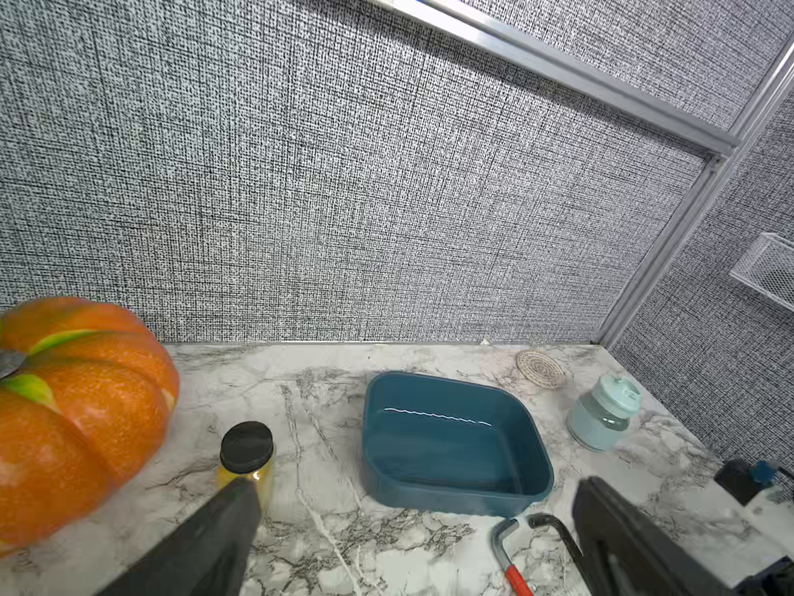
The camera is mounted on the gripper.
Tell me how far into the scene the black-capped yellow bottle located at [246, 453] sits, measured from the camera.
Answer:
28.9 cm
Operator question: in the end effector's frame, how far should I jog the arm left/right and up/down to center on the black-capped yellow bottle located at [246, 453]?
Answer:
left by 14.1 cm and down by 15.1 cm
